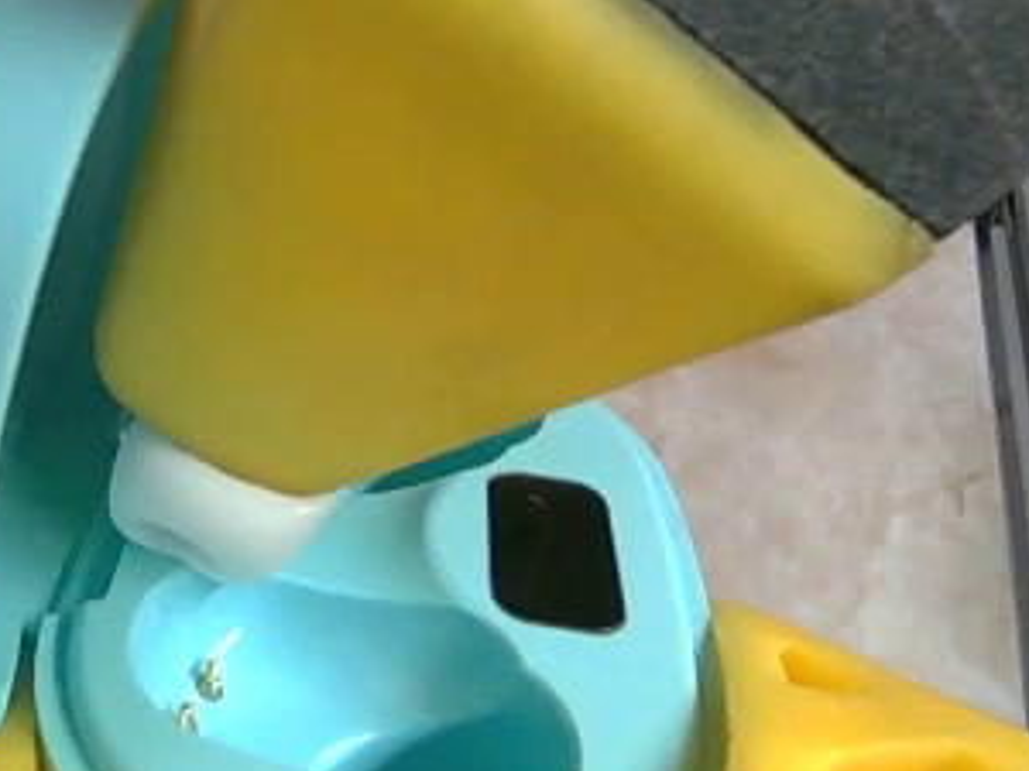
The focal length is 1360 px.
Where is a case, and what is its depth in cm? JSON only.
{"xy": [427, 735], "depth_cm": 8.5}
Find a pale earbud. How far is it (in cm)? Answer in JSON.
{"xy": [214, 498], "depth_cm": 7.8}
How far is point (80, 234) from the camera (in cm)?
7.2
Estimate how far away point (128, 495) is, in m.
0.08
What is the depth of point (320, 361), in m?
0.07
